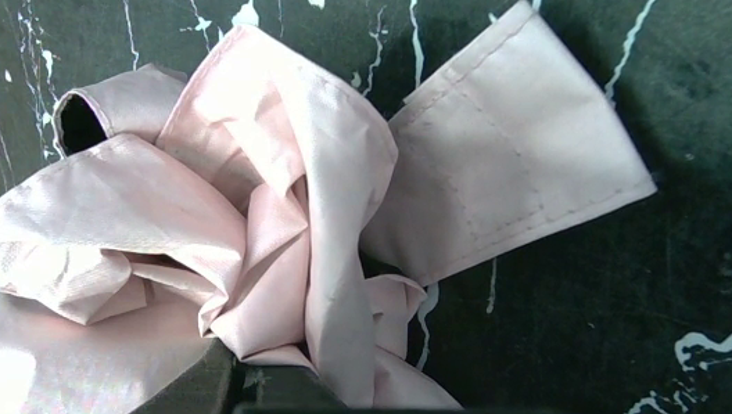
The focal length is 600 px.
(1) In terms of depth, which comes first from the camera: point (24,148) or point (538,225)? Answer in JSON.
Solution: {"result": "point (538,225)"}
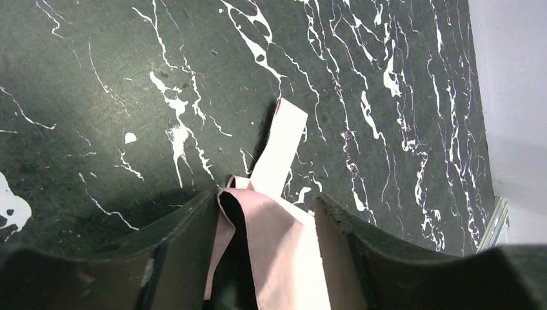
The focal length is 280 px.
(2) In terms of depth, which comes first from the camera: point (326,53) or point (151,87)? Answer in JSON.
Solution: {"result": "point (151,87)"}
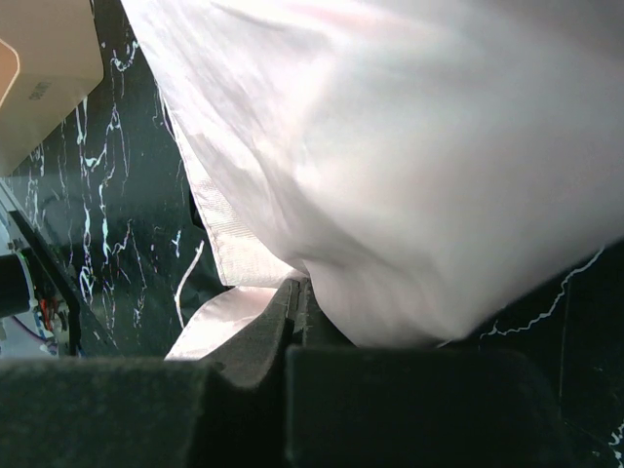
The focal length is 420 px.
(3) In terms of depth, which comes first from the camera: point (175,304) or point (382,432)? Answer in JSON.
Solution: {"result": "point (382,432)"}
